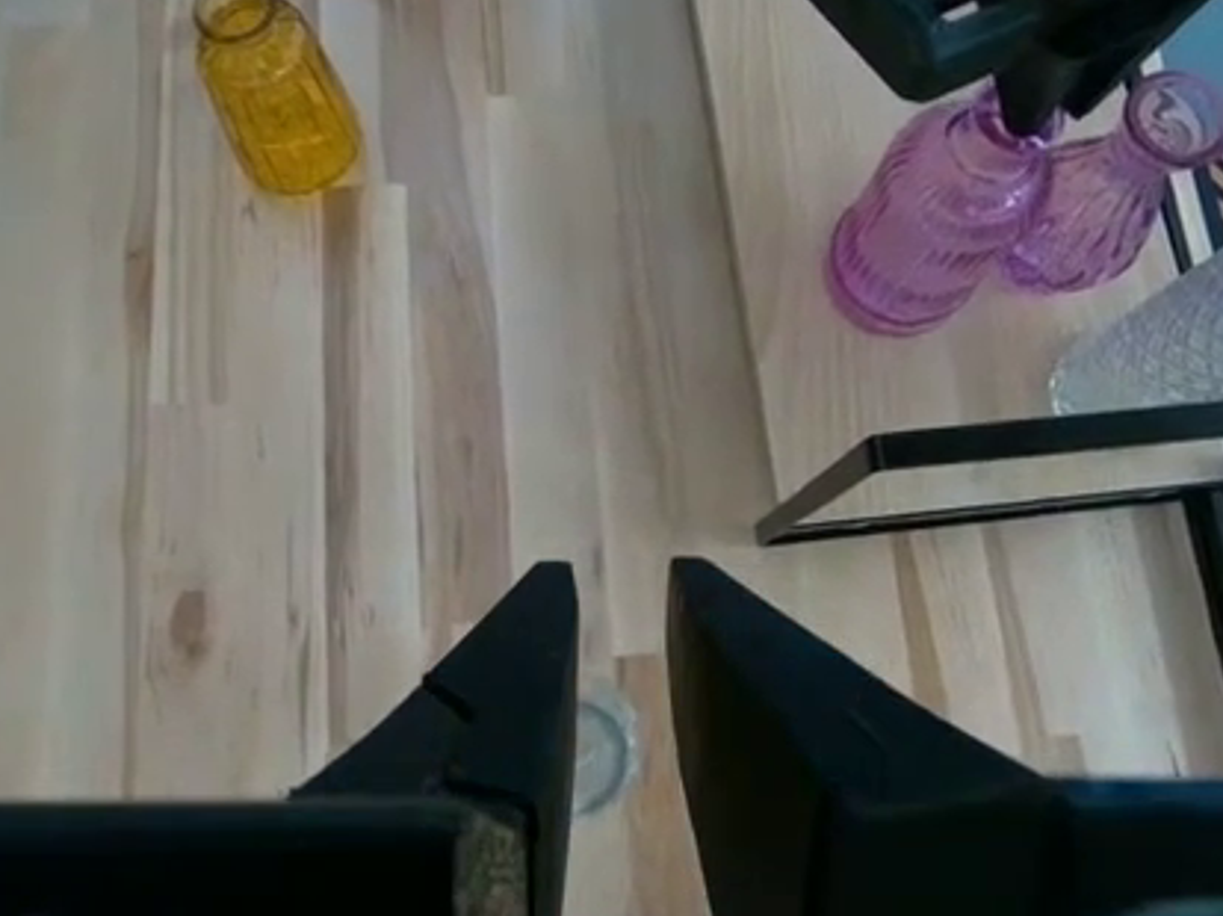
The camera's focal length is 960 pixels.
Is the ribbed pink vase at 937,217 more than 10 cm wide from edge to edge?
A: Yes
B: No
B

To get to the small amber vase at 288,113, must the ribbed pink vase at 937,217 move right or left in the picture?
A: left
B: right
A

